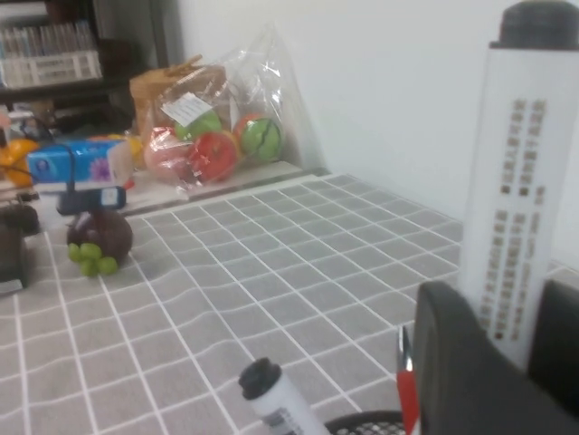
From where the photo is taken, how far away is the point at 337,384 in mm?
390

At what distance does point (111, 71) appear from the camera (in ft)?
6.017

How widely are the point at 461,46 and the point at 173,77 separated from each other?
64.1cm

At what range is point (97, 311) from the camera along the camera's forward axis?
0.513m

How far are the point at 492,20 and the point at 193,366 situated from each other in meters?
0.453

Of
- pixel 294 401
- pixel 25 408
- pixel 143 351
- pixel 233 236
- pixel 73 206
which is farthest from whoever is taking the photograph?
pixel 73 206

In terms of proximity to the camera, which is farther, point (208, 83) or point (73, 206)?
point (208, 83)

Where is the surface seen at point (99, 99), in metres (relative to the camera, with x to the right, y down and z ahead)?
(-0.709, -0.484, 2.139)

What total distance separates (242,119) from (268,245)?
46.9 centimetres

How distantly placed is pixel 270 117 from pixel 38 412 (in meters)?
0.775

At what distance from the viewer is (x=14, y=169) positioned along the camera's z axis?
938 millimetres

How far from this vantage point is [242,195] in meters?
0.841

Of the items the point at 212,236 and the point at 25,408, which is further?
the point at 212,236

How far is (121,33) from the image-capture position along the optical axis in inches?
96.97

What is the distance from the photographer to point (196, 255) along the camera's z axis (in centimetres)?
62.5

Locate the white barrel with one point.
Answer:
[520, 208]

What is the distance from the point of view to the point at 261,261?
1.962 feet

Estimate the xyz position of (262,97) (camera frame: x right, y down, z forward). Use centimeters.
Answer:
(-3.9, -25.1, 108.7)
